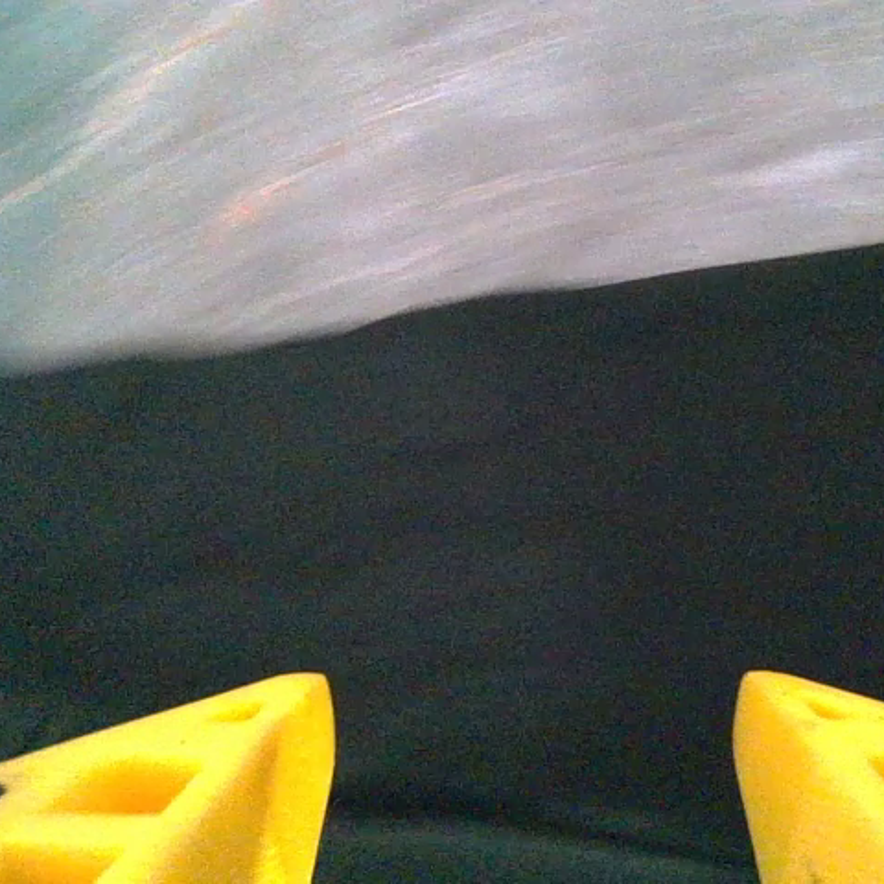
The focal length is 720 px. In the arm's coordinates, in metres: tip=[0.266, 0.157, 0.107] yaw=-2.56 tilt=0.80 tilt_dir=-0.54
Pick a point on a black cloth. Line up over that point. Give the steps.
Black cloth: pixel (531, 516)
Where the gripper would land: (691, 666)
Offset right in the image: about -0.042 m
Offset up in the image: about 0.040 m
Image right, in the arm's axes = (cos(yaw), sin(yaw)) = (cos(-2.56), sin(-2.56)) = (-0.836, -0.549)
Image up, in the arm's axes = (-sin(yaw), cos(yaw)) = (0.549, -0.836)
Move = offset right * image right + offset up * image up = -0.042 * (-0.836, -0.549) + 0.040 * (0.549, -0.836) = (0.057, -0.010) m
New position = tip + move = (0.266, 0.157) + (0.057, -0.010) = (0.323, 0.147) m
Distance to move = sqrt(0.057^2 + (-0.010)^2) = 0.058 m
Lined up before the move (within 0.02 m)? 0.058 >= 0.02, so no
